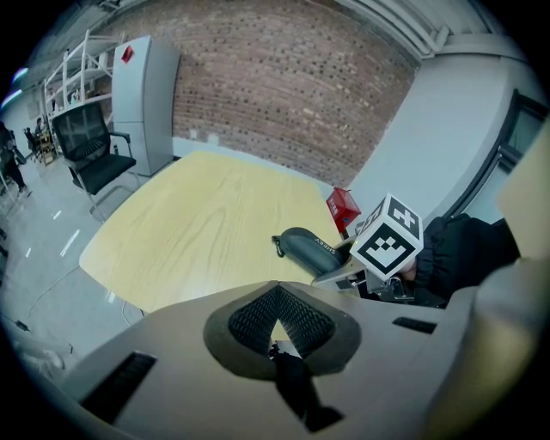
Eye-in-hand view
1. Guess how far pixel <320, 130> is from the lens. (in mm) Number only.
1276
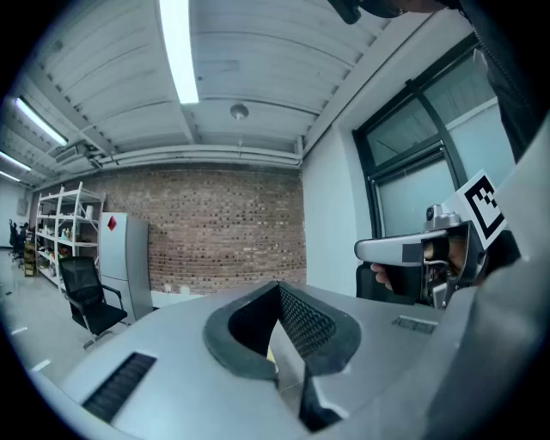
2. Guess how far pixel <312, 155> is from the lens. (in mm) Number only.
1941
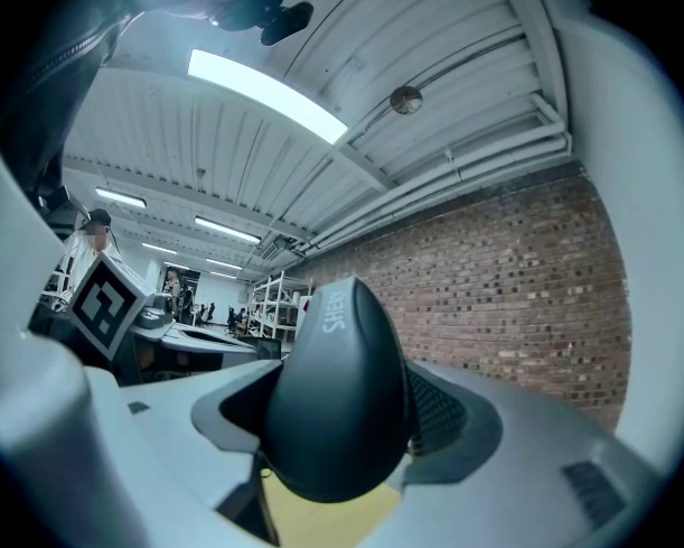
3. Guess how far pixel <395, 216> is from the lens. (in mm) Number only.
1850
